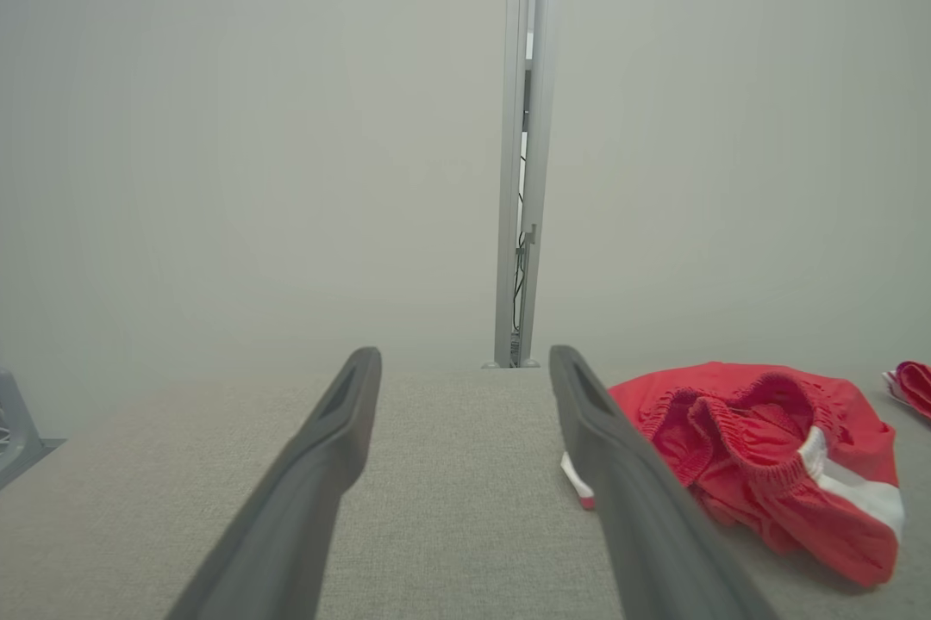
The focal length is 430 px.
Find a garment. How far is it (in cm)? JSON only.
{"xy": [770, 457], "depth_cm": 22.8}
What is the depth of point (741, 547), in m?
0.26
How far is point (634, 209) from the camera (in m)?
0.72
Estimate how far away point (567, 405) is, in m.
0.09
